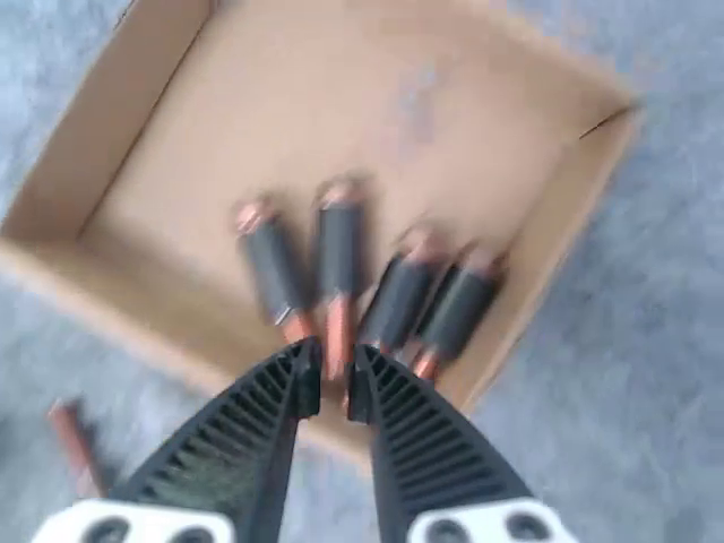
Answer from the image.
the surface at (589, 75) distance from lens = 187 mm
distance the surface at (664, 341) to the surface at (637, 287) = 23 mm
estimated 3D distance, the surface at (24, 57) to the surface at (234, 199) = 106 mm
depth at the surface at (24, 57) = 210 mm
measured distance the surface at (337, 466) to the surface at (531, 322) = 95 mm
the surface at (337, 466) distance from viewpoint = 200 mm
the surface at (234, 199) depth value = 210 mm
